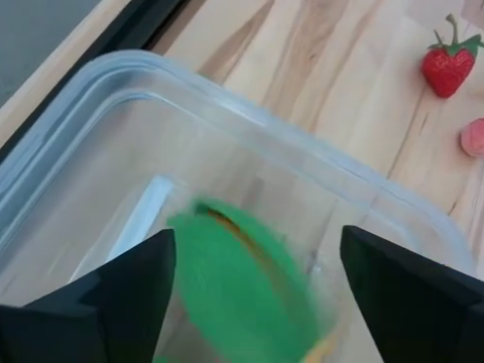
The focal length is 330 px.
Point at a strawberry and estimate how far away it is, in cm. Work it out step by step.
Position in the image: (449, 59)
Edge pixels: (432, 45), (469, 72)
Size in the image = √((469 − 432)² + (72 − 45)²) = 46 px
Actual size ≈ 3.1 cm
Depth = focal length × actual size ÷ size in the image = 330 × 3.1 ÷ 46 = 22.2 cm
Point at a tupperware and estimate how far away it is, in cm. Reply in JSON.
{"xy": [146, 139], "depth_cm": 18.8}
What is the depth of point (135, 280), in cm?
7.3
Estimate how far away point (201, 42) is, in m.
0.214
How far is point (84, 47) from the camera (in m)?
0.181
